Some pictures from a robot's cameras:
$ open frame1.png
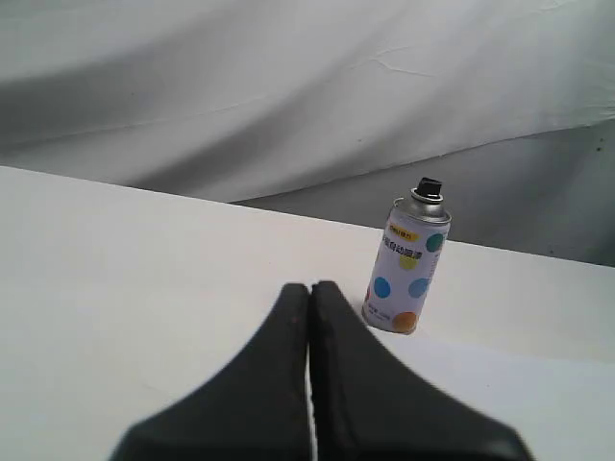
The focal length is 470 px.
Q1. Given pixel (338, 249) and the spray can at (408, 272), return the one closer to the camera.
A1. spray can at (408, 272)

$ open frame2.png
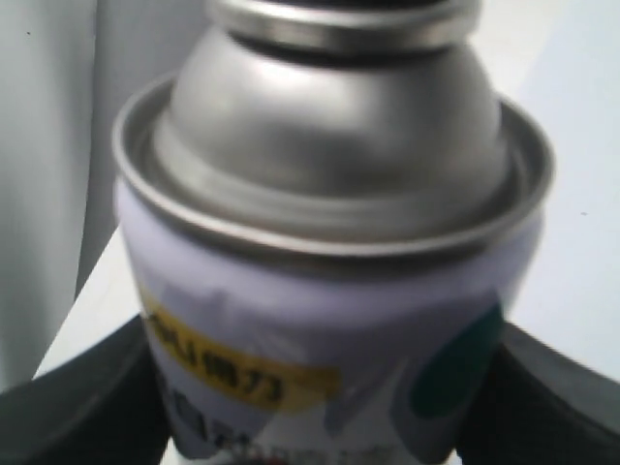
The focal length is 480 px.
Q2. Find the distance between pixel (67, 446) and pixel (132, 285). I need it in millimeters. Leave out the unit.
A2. 345

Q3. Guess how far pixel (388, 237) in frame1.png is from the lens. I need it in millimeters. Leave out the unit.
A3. 470

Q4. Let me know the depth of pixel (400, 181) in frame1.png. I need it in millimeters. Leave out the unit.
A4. 1002

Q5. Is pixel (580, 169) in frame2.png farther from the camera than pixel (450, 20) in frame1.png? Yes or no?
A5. No.

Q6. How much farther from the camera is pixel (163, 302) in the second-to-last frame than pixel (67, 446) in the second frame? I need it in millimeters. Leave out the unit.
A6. 412

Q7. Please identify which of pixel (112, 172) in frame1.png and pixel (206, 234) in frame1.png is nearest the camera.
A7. pixel (206, 234) in frame1.png

